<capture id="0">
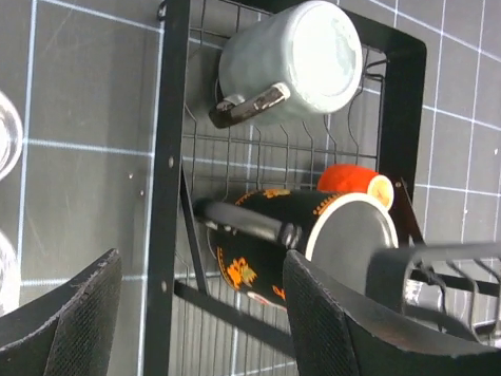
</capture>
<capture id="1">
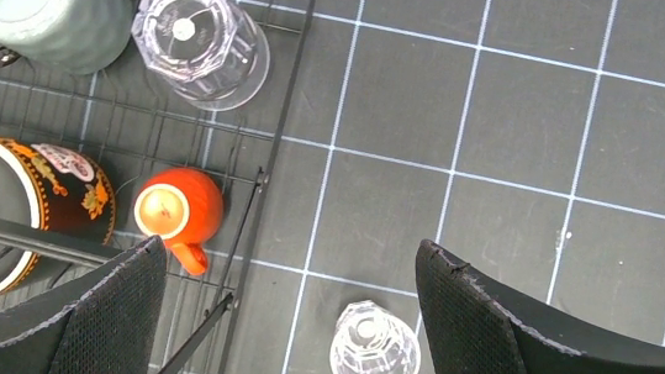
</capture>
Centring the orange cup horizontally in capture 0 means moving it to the left.
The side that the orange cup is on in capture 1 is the left.
